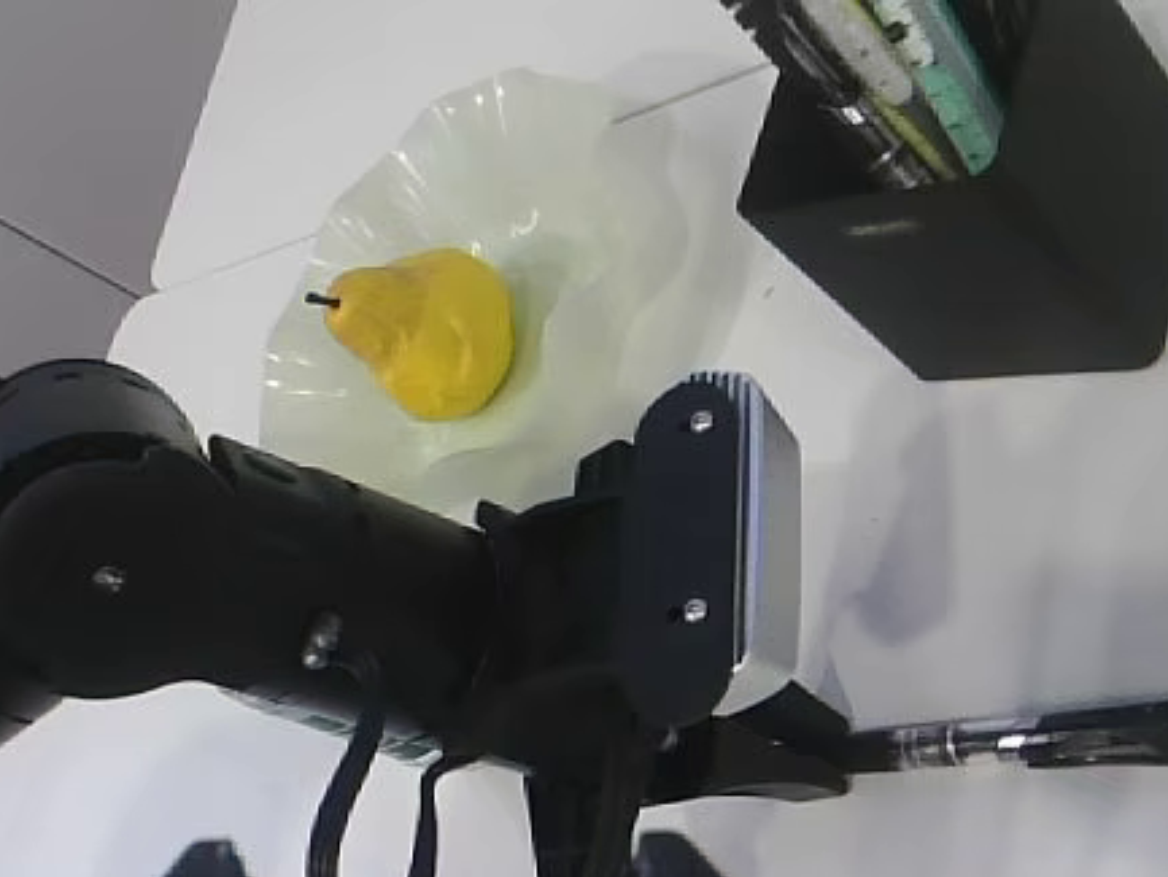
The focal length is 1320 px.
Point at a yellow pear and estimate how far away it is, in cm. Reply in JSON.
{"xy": [424, 330], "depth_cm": 55.0}
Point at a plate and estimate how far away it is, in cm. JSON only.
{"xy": [592, 190], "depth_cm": 55.7}
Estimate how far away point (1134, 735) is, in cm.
32.9
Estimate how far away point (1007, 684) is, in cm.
36.8
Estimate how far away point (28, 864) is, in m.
0.768
